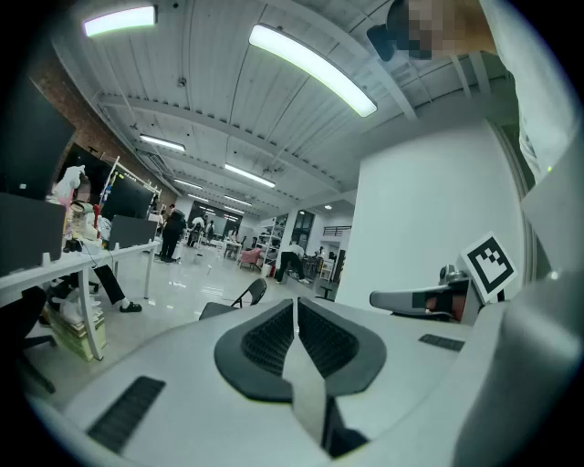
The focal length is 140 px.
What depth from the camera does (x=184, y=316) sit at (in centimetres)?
122.3

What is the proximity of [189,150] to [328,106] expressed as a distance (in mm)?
3557

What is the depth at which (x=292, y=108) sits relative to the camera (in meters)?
1.472

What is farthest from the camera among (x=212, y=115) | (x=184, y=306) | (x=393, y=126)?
(x=212, y=115)

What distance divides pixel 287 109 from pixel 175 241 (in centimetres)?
361.9

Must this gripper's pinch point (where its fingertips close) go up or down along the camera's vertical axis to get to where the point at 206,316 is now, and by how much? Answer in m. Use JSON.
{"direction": "down", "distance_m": 0.657}

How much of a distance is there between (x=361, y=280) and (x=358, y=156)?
1.991m

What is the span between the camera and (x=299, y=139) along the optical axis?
2.016 meters

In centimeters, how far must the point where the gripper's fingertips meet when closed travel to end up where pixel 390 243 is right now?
119.9

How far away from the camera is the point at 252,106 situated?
1503 millimetres

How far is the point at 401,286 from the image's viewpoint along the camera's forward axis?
0.820 metres

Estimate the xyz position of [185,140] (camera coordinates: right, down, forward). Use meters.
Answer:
(-2.534, -2.152, 2.377)

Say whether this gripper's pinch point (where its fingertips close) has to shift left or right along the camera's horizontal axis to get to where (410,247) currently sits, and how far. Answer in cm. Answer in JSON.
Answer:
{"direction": "right", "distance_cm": 87.2}

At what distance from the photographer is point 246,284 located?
3.219 m

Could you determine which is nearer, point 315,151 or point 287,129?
point 287,129

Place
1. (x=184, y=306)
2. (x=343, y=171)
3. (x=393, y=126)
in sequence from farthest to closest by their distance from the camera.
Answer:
(x=343, y=171)
(x=184, y=306)
(x=393, y=126)

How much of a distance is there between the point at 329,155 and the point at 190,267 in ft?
13.142

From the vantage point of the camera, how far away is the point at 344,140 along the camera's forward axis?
178.9cm

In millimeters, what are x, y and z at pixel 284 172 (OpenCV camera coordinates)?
(-228, -1427, 3191)

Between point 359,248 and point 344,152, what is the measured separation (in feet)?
5.598

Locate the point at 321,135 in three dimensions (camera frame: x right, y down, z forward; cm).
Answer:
(42.7, -146.4, 182.7)

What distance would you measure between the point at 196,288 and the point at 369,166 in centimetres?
320.3

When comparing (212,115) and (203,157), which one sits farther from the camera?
(203,157)

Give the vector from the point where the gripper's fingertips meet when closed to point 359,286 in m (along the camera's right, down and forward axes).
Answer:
(0.583, 0.450, 1.017)

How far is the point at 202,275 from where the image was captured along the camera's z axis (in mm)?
2731

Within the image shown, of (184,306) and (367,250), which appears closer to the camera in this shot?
(367,250)

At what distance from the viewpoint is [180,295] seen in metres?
1.617
